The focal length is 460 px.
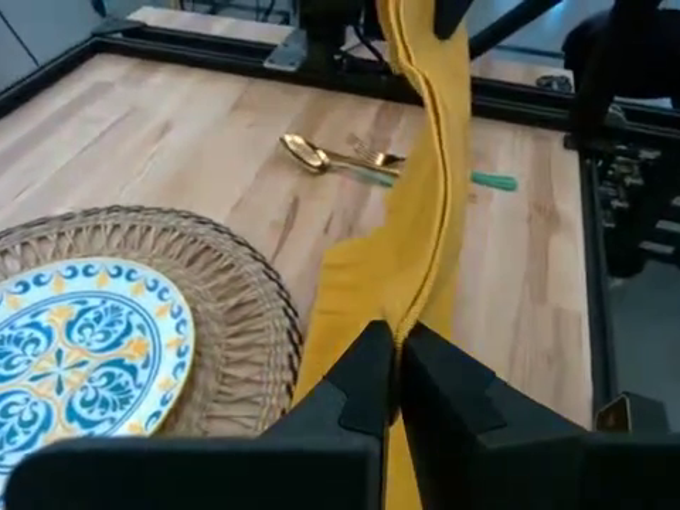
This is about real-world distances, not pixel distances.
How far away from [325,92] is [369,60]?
83 mm

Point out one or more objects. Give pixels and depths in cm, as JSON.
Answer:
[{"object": "spoon", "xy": [319, 156], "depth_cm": 54.1}]

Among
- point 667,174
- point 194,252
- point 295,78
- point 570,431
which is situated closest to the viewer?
point 570,431

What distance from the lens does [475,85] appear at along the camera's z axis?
64.9 centimetres

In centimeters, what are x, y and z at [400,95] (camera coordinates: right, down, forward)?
(8.5, -22.5, 64.6)

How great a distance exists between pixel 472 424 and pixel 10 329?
1.418 ft

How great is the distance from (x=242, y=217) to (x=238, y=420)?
22.2 centimetres

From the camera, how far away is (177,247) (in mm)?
456

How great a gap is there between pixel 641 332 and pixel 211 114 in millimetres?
1066

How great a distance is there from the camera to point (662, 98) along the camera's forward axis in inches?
24.67

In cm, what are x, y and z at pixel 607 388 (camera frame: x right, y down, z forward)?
(21.6, 10.8, 36.1)

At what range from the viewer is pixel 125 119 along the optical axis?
61.2 centimetres

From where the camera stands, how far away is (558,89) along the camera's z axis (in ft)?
2.096

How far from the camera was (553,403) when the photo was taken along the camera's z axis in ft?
1.164

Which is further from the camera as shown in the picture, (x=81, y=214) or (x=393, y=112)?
(x=393, y=112)

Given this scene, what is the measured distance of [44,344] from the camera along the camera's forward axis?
369 mm

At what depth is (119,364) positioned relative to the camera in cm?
35.8

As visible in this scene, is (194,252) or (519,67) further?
(519,67)
